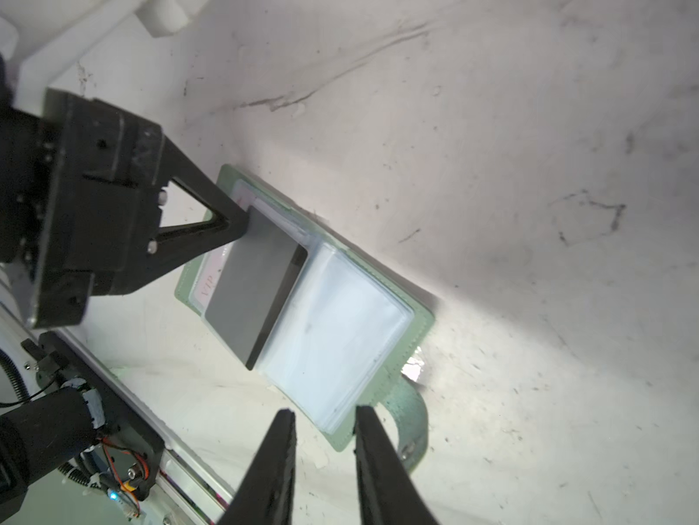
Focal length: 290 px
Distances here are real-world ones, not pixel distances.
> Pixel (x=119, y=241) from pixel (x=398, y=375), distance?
~148mm.
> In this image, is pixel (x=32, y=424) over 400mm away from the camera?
Nope.
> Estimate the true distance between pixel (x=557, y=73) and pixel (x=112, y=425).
~408mm.
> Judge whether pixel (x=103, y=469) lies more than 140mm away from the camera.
Yep.
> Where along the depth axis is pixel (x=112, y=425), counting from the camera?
~266mm.
